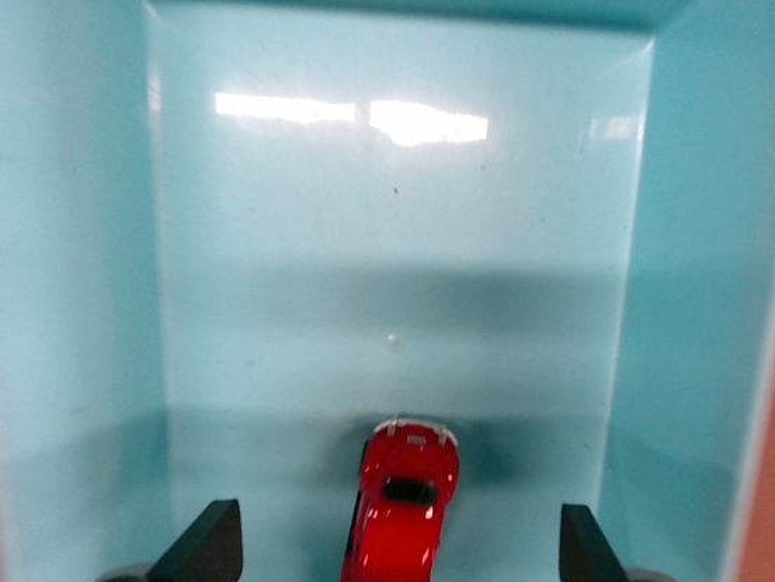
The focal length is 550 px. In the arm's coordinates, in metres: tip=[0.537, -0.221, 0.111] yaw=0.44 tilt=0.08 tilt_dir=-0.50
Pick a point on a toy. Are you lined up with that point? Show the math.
Toy: at (407, 464)
Spot straight below the gripper: (406, 400)
Gap right in the picture ≈ 0.000 m
Gap up in the picture ≈ -0.017 m
Picture right, in the arm's axes = (cos(yaw), sin(yaw)) = (cos(0.44), sin(0.44)) = (0.905, 0.426)
Picture up, in the arm's axes = (-sin(yaw), cos(yaw)) = (-0.426, 0.905)
Move = gap right * picture right + gap up * picture up = 0.000 * (0.905, 0.426) + (-0.017) * (-0.426, 0.905) = (0.007, -0.015) m
New position = tip + move = (0.537, -0.221) + (0.007, -0.015) = (0.544, -0.236) m
Length of the move = sqrt(0.007^2 + (-0.015)^2) = 0.017 m
Lined up (within 0.02 m)? 0.017 < 0.02, so yes
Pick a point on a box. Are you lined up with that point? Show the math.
Box: at (299, 212)
Spot straight below the gripper: (406, 400)
Gap right in the picture ≈ -0.046 m
Gap up in the picture ≈ 0.092 m
Picture right, in the arm's axes = (cos(yaw), sin(yaw)) = (cos(0.44), sin(0.44)) = (0.905, 0.426)
Picture up, in the arm's axes = (-sin(yaw), cos(yaw)) = (-0.426, 0.905)
Move = gap right * picture right + gap up * picture up = -0.046 * (0.905, 0.426) + 0.092 * (-0.426, 0.905) = (-0.081, 0.064) m
New position = tip + move = (0.537, -0.221) + (-0.081, 0.064) = (0.456, -0.157) m
Length of the move = sqrt((-0.081)^2 + 0.064^2) = 0.103 m
Lined up (within 0.02 m)? 0.103 >= 0.02, so no
